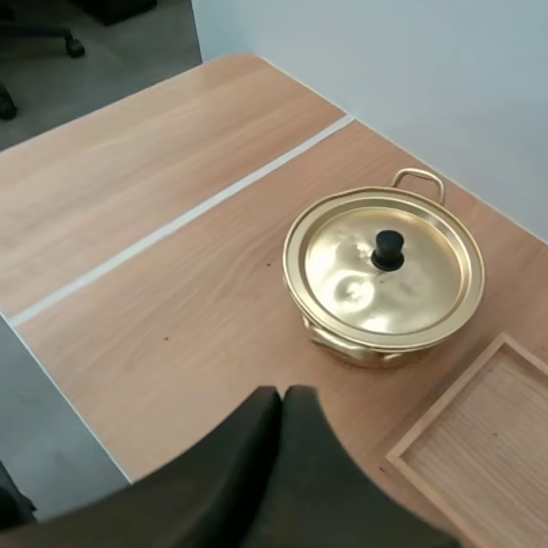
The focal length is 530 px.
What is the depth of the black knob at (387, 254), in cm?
44.0
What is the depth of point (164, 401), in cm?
41.4
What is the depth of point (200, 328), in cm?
45.7
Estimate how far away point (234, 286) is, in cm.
48.8
